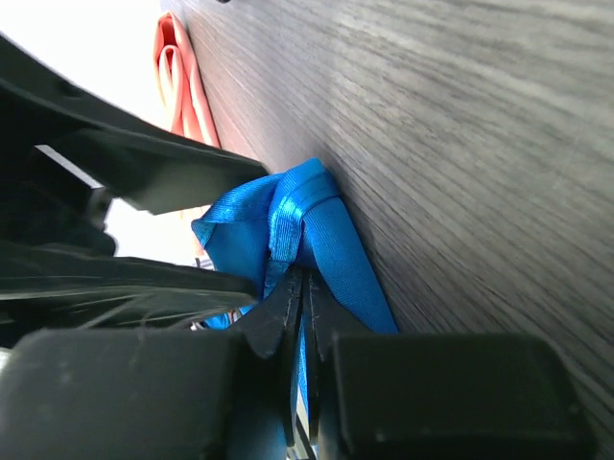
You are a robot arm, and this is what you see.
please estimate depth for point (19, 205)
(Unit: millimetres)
138 millimeters

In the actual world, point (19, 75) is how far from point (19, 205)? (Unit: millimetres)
46 millimeters

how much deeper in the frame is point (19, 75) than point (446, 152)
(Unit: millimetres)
57 millimeters

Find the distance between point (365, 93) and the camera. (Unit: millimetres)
91 millimeters

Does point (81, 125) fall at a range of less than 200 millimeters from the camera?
yes

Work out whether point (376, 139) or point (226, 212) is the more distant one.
point (226, 212)

